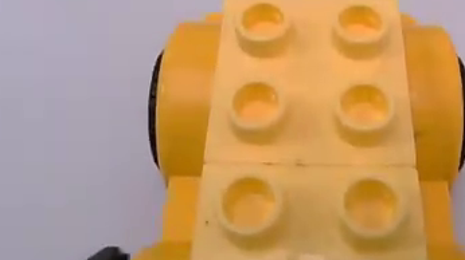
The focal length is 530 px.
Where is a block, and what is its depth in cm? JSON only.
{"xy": [309, 83], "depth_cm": 8.5}
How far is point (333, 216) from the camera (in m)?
0.07
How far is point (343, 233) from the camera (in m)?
0.07
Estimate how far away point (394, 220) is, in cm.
7.0
